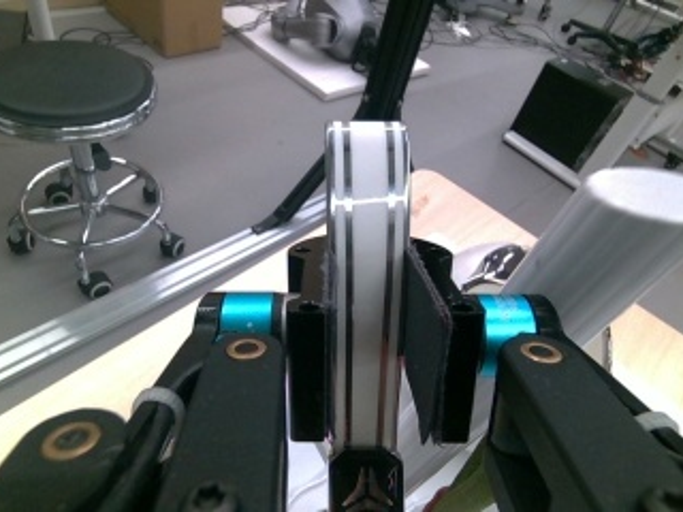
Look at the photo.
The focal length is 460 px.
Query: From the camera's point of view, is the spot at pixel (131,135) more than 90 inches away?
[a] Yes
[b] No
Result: b
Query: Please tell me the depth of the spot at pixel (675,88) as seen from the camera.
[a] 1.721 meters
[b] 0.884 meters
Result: a
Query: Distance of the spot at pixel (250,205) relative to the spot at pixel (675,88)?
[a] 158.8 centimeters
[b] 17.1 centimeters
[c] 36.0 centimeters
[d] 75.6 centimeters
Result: a
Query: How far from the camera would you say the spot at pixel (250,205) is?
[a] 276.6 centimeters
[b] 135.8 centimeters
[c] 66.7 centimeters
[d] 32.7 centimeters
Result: b
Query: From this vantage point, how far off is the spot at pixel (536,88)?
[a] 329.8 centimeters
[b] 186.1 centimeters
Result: b
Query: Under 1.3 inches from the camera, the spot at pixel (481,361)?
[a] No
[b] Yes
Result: a
